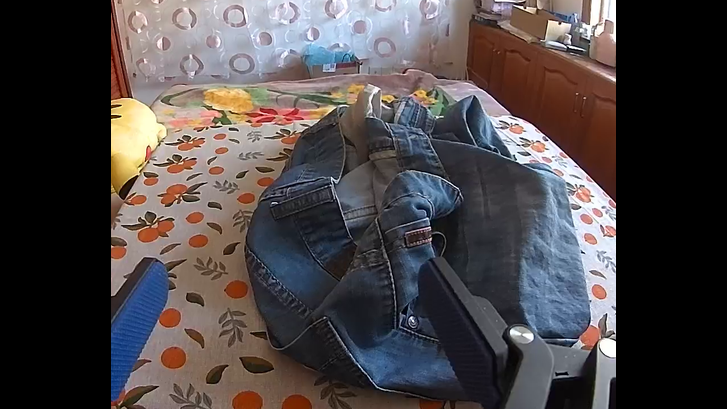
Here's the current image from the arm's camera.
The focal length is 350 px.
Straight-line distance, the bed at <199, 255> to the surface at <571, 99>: 1.68 meters.
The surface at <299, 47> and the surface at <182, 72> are 0.74 meters apart.
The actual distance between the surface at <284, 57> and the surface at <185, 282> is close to 1.94 meters.
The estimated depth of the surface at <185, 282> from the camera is 0.28 meters.
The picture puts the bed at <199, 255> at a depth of 0.30 meters.
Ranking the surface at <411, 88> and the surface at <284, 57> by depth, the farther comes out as the surface at <284, 57>.
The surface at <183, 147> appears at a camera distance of 0.46 meters.
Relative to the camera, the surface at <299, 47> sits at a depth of 1.93 meters.
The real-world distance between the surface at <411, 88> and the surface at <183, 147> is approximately 1.12 meters.
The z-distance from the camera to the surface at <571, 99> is 1.40 meters.
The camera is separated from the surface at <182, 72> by 1.83 meters.
